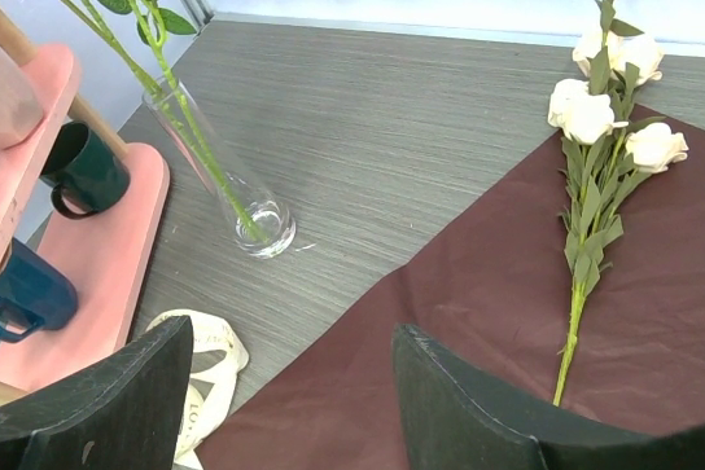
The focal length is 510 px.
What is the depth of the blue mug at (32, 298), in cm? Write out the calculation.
Actual size ≈ 9.2 cm
Edge pixels: (10, 341), (50, 264)
Apparent size = √((50 − 10)² + (341 − 264)²) = 87 px
Depth = focal length × actual size ÷ apparent size = 510 × 9.2 ÷ 87 = 53.9 cm
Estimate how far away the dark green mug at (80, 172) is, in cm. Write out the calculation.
Actual size ≈ 9.2 cm
Edge pixels: (52, 198), (108, 148)
Apparent size = √((108 − 52)² + (198 − 148)²) = 75 px
Depth = focal length × actual size ÷ apparent size = 510 × 9.2 ÷ 75 = 62.6 cm
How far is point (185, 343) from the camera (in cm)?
14.3
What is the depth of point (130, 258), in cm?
59.2
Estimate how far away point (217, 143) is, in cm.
45.7
